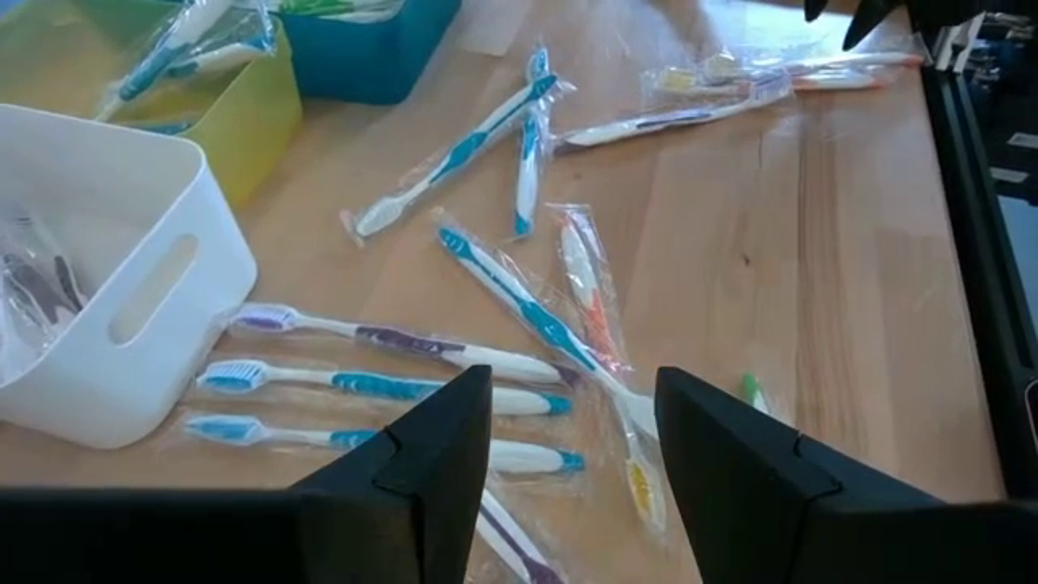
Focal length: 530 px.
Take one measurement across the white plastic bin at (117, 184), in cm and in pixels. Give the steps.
Physical size ≈ 15.4 cm
Edge pixels: (128, 130), (128, 443)
Size in pixels = 443 - 130 = 313 px
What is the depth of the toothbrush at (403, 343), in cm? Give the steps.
Physical size ≈ 18.4 cm
Edge pixels: (238, 312), (577, 376)
Size in pixels = sqrt((577 - 238)^2 + (376 - 312)^2) = 345 px
Distance from the camera = focal length * physical size / size in pixels = 530 * 18.4 / 345 = 28.3 cm
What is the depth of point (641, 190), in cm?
34.4
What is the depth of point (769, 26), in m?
0.454
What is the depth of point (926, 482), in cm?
24.2
